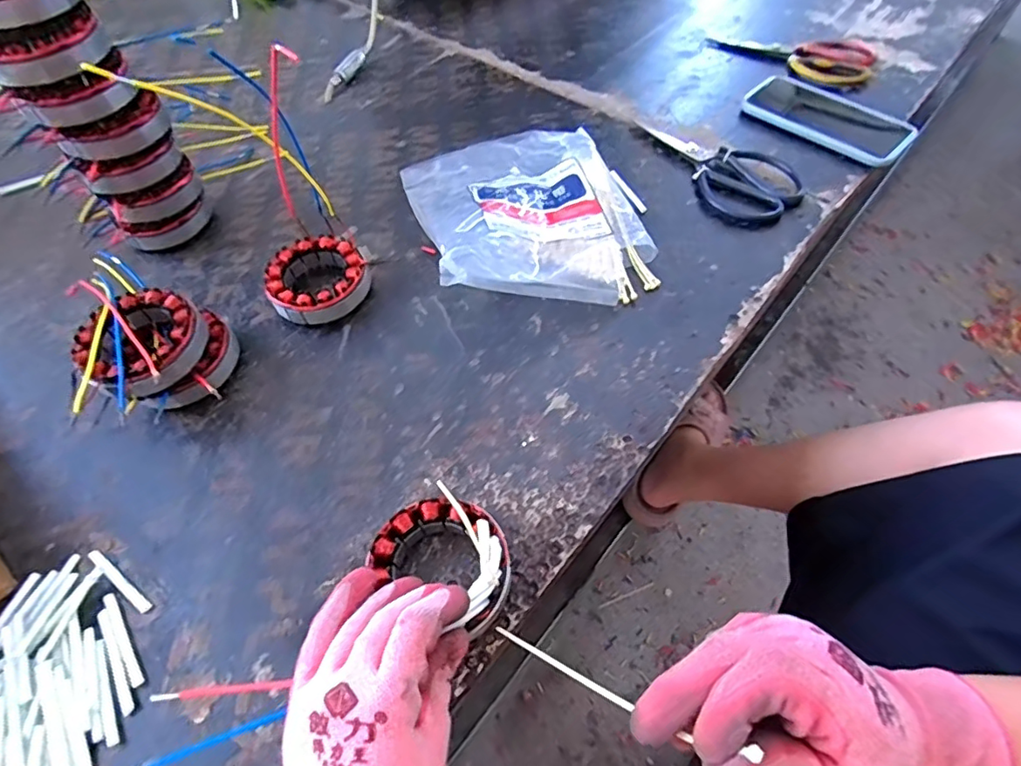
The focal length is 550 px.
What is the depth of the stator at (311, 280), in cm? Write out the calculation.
Edge pixels: (263, 280), (371, 280)
Actual size parallel to the image plane: about 9.6 cm
Size in the image = 371 - 263 = 108 px
Distance from the camera = focal length * actual size / size in the image = 550 * 9.6 / 108 = 48.9 cm
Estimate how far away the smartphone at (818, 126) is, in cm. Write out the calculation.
Edge pixels: (750, 89), (904, 151)
Actual size parallel to the image plane: about 18.1 cm
Size in the image = sqrt((904 - 750)^2 + (151 - 89)^2) = 166 px
Distance from the camera = focal length * actual size / size in the image = 550 * 18.1 / 166 = 60.0 cm
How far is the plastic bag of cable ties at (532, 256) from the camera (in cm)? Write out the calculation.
Edge pixels: (415, 216), (639, 216)
Actual size parallel to the image plane: about 21.0 cm
Size in the image = 639 - 415 = 224 px
Distance from the camera = focal length * actual size / size in the image = 550 * 21.0 / 224 = 51.6 cm
